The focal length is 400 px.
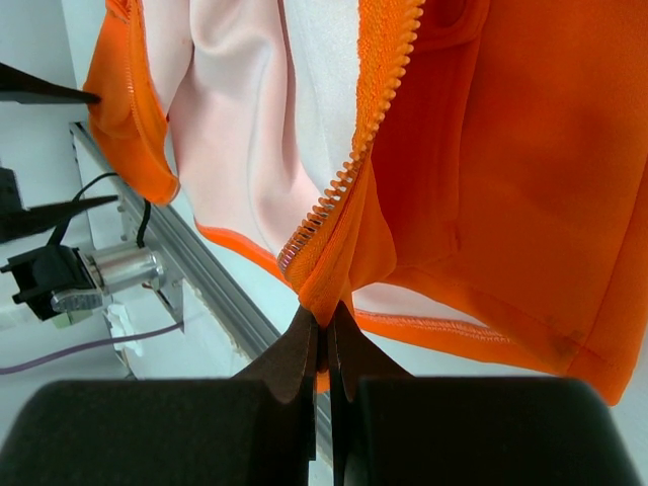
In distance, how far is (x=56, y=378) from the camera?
1147 millimetres

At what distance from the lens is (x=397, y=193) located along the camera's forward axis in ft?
0.668

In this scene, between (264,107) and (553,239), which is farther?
(264,107)

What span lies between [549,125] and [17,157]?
0.874 metres

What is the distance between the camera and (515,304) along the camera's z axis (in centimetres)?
19.0

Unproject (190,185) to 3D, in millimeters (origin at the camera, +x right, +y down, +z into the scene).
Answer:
(-121, -54, 343)

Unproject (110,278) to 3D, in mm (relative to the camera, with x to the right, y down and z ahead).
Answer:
(-302, 42, 541)

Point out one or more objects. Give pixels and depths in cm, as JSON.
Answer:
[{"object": "pinched fabric", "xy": [329, 294], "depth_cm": 12.4}, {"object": "zipper teeth", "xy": [349, 167], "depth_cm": 11.7}]

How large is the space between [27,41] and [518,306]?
801mm

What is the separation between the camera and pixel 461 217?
0.639 ft

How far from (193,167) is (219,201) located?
37 millimetres

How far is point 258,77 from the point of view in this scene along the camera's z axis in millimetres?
261

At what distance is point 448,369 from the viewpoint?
247 mm

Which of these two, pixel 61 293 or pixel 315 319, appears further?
pixel 61 293

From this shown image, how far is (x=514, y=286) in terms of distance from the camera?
0.615 ft

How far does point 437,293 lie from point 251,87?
18.2 centimetres

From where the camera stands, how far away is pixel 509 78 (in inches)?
6.37

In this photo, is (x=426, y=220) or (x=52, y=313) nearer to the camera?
(x=426, y=220)
